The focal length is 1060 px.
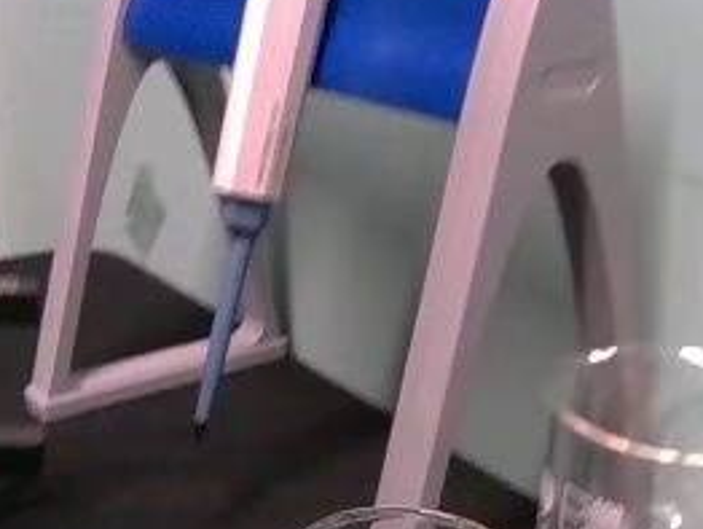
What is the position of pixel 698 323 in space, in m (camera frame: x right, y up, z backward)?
(0.143, -0.025, -0.433)

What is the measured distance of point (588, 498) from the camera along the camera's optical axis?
0.352m

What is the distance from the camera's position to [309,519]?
49.8cm

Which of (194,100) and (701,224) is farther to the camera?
(194,100)

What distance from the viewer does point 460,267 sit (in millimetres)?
357

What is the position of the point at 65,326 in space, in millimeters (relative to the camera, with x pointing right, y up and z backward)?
(-156, -34, -576)

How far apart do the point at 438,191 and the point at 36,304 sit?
224mm

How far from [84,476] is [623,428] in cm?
27.3

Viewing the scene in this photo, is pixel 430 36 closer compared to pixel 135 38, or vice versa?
pixel 430 36

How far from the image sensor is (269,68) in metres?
0.416

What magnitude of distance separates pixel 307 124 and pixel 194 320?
0.177 meters

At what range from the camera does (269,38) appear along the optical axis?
0.413 meters

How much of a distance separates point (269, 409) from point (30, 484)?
14.6cm

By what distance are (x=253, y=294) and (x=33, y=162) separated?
39.3 centimetres

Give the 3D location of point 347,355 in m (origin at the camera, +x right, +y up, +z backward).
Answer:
(-0.002, -0.056, -0.642)

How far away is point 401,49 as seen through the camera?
395mm

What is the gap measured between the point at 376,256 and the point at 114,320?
0.221 meters

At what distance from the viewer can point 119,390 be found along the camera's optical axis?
1.998 ft

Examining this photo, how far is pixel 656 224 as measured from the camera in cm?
44.2

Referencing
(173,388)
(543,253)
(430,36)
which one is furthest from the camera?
(173,388)

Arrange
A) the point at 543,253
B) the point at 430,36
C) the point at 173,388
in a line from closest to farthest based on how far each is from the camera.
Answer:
the point at 430,36, the point at 543,253, the point at 173,388

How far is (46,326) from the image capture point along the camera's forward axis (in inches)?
22.88

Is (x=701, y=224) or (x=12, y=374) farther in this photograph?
(x=12, y=374)
